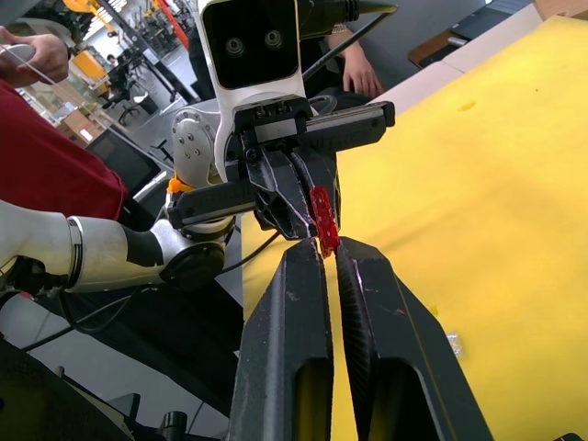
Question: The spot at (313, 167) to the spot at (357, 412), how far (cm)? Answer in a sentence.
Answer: The distance of the spot at (313, 167) from the spot at (357, 412) is about 9.4 centimeters.

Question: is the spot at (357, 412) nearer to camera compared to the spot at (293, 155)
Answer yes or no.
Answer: Yes.

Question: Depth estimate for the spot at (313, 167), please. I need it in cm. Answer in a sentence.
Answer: The camera is separated from the spot at (313, 167) by 14.2 centimeters.

